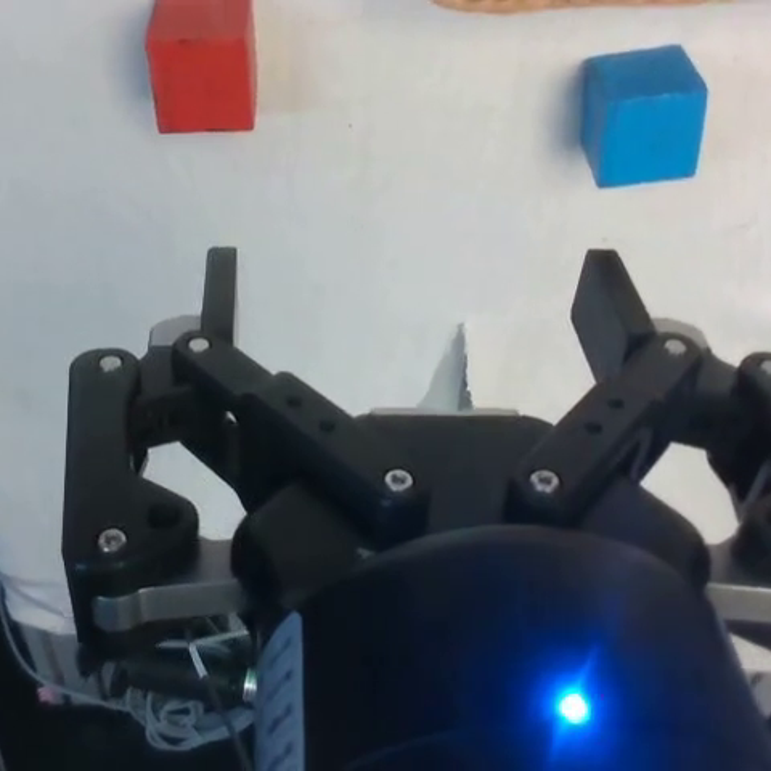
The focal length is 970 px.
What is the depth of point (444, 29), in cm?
50.7
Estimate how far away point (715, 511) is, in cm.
77.2
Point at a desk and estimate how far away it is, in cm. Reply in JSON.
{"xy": [399, 211], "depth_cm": 58.5}
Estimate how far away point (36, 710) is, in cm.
105.6
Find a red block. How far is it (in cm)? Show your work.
Location: (203, 63)
Edges: (148, 66), (256, 66)
Size in pixels = 256 − 148 = 108 px
True size ≈ 5.2 cm
Depth = focal length × true size / size in pixels = 970 × 5.2 / 108 = 46.7 cm
